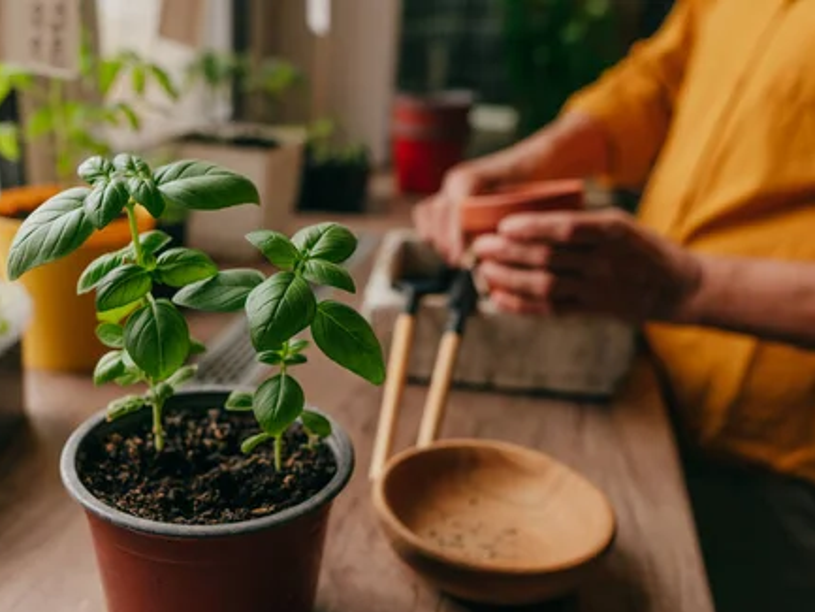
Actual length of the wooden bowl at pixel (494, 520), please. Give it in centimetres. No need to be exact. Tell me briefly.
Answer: Somewhere around 12 centimeters.
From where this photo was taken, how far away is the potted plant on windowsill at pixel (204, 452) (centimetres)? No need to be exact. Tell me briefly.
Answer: Somewhere near 53 centimeters.
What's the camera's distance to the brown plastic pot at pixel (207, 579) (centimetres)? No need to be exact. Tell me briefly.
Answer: About 49 centimeters from the camera.
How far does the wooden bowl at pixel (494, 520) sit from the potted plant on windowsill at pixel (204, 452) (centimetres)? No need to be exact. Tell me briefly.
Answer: 17 centimeters or so.
